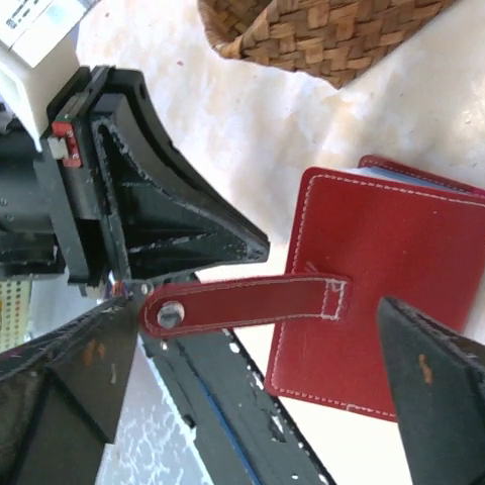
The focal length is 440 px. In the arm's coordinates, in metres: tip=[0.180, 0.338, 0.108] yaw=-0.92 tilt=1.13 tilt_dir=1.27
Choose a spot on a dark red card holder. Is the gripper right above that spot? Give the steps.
Dark red card holder: at (392, 237)
Spot straight below the gripper: (360, 291)
Offset right in the image ~ 0.011 m
Offset up in the image ~ 0.023 m
Image right, in the arm's axes = (cos(yaw), sin(yaw)) = (cos(-0.92), sin(-0.92)) = (0.606, -0.796)
Image up, in the arm's axes = (-sin(yaw), cos(yaw)) = (0.796, 0.606)
Move = offset right * image right + offset up * image up = 0.011 * (0.606, -0.796) + 0.023 * (0.796, 0.606) = (0.025, 0.005) m
Goal = tip + move = (0.180, 0.338) + (0.025, 0.005) = (0.205, 0.343) m
Length of the move = sqrt(0.025**2 + 0.005**2) = 0.025 m
Lined up (within 0.02 m)? 0.025 >= 0.02, so no
